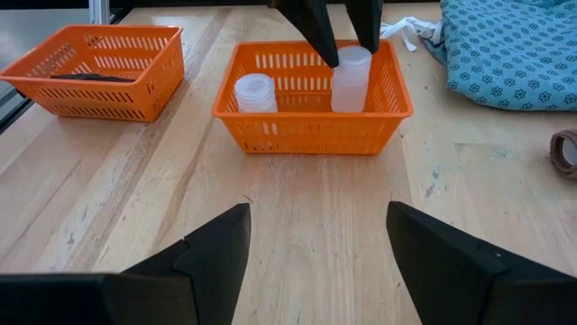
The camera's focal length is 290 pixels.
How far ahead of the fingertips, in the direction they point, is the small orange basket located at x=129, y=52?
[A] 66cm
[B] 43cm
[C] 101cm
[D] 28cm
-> [D]
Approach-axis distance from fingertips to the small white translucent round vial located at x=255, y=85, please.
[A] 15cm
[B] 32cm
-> [A]
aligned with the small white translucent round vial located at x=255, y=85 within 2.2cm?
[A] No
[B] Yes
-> [A]
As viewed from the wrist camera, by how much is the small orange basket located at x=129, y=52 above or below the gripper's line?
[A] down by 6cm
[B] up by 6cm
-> [B]
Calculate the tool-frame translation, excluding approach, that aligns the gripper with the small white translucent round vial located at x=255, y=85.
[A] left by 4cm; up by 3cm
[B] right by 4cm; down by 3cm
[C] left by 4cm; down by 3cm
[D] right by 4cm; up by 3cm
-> [A]
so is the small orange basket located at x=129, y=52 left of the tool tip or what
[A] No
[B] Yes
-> [B]
